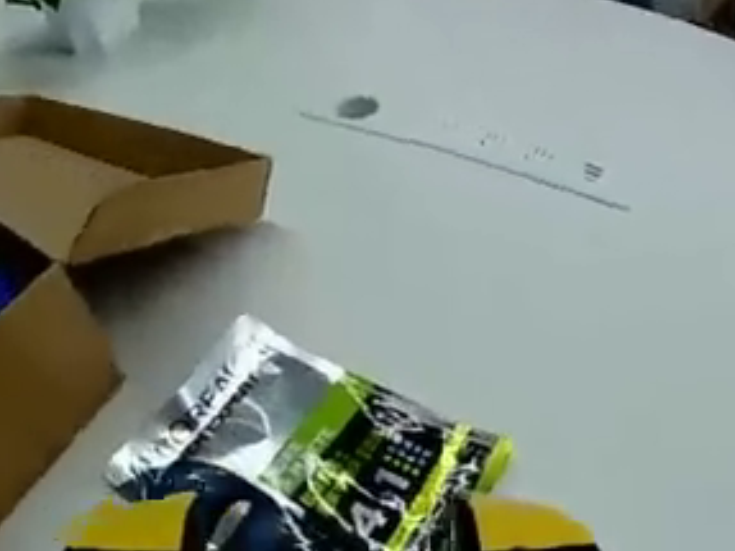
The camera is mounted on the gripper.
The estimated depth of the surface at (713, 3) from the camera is 1.927 m.
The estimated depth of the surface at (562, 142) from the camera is 0.433 m.
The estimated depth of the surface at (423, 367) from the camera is 0.279 m.
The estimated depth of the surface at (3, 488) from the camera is 0.203 m.
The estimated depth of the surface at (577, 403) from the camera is 0.259 m.
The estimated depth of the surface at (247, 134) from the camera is 0.449 m.
